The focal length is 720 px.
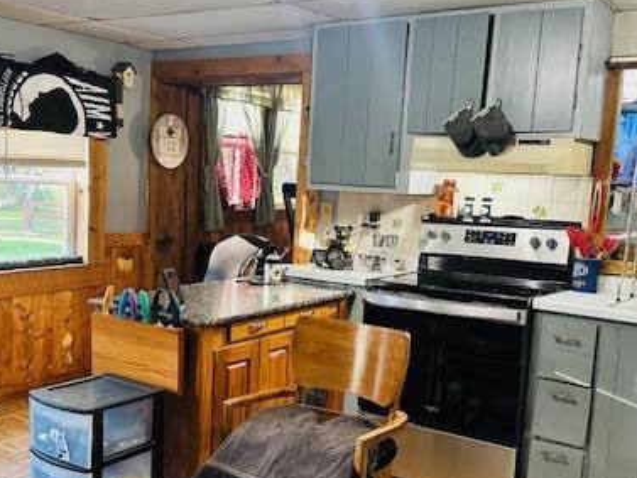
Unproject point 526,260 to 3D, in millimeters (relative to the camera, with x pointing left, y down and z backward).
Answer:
(-1012, 110, -3501)

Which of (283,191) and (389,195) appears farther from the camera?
(283,191)

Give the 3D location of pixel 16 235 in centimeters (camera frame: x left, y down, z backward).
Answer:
(184, -2, -436)

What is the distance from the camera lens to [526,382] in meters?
3.08

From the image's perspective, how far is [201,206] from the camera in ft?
18.5

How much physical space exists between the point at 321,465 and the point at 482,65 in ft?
6.93

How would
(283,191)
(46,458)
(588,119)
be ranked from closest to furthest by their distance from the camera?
(46,458) → (588,119) → (283,191)

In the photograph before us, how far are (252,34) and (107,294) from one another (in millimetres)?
2083

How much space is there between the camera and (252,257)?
4.10 m

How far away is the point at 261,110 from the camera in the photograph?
655 cm

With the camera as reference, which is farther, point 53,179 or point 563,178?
point 53,179

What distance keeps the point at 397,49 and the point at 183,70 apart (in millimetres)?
1797

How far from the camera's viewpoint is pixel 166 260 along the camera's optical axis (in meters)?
5.30

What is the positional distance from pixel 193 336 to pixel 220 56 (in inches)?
103

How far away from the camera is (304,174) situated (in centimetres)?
434

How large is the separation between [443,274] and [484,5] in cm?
130

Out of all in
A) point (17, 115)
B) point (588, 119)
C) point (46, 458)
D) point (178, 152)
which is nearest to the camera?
point (46, 458)

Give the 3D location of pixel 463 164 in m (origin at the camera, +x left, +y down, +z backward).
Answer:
(-0.71, -0.36, -3.52)

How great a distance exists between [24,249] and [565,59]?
10.6ft

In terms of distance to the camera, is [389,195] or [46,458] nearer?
[46,458]

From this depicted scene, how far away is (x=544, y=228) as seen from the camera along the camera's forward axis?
3.46 meters

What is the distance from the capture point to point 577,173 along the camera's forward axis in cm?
334

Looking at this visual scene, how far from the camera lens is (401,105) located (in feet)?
12.2
